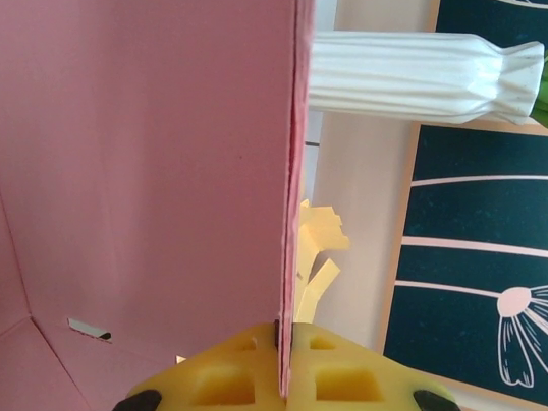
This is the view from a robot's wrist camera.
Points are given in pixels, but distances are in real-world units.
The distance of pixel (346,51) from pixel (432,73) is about 0.06 m.
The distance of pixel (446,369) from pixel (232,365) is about 0.52 m.
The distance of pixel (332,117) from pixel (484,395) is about 0.39 m.
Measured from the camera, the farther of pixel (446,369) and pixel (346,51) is pixel (446,369).
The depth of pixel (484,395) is 0.49 m.
